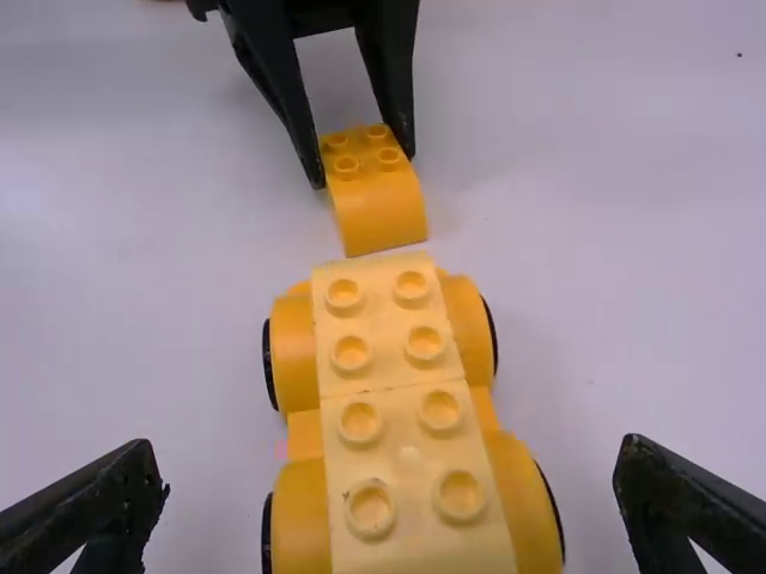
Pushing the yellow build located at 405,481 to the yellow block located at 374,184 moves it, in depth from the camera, farther
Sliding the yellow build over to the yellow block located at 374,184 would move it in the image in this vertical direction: up.
